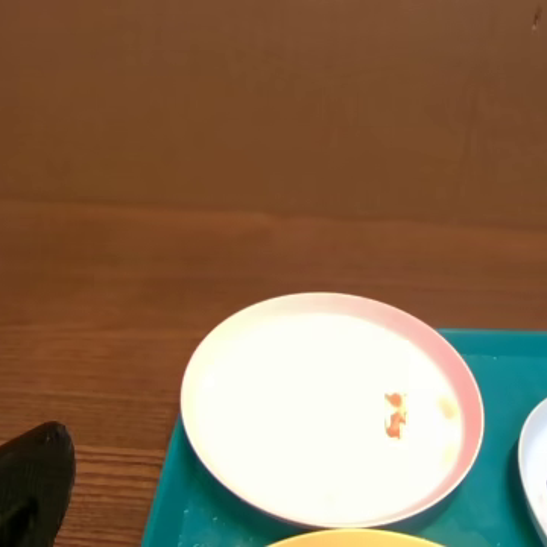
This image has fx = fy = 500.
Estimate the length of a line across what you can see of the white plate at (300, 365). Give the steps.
Physical size ≈ 18.2 cm
Opposite edges: (183, 410), (482, 410)
Size in the image = 482 - 183 = 299 px
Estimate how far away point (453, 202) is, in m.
0.613
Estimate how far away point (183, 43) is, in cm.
53.1
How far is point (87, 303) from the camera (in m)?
0.428
